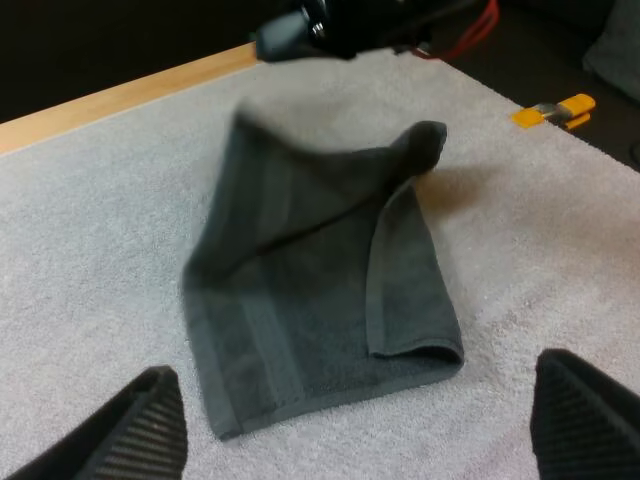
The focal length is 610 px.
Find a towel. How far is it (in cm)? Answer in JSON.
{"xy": [301, 291], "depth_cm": 49.8}
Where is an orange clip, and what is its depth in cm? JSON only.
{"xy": [554, 110], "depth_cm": 73.3}
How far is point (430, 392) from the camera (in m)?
0.45
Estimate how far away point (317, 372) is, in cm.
44.9
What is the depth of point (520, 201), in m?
0.59
